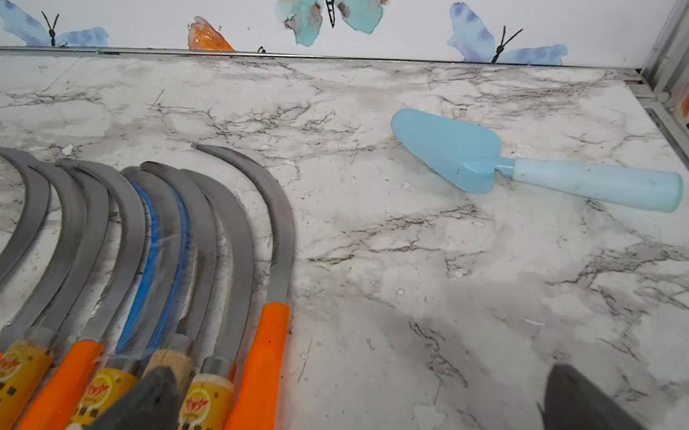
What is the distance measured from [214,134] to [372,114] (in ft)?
0.473

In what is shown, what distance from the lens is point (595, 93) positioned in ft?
1.193

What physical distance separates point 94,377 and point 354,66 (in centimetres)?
33.6

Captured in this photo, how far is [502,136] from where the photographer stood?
32.3 centimetres

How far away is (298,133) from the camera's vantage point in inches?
13.05

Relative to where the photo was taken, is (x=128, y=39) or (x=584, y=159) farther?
(x=128, y=39)

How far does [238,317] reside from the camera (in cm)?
22.5

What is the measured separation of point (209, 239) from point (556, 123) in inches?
12.00

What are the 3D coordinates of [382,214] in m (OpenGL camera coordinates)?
(0.027, 0.001, -0.271)

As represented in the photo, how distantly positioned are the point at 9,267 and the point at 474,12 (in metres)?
0.441

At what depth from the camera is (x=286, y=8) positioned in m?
0.401

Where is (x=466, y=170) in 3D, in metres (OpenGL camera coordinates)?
(0.090, 0.032, -0.279)

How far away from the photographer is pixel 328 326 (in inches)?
8.81

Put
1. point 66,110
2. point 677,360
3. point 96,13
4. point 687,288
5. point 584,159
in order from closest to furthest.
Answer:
point 677,360
point 687,288
point 584,159
point 66,110
point 96,13

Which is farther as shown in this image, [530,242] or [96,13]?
[96,13]

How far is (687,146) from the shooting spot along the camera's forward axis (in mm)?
320

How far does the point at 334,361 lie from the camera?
212 mm

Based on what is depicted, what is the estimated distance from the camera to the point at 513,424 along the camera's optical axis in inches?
7.52

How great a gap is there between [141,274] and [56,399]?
7.3cm

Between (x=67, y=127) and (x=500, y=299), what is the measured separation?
1.271ft

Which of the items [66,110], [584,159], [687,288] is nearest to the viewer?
[687,288]

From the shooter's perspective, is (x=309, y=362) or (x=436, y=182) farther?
(x=436, y=182)

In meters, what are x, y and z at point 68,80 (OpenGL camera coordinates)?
(-0.300, 0.138, -0.407)
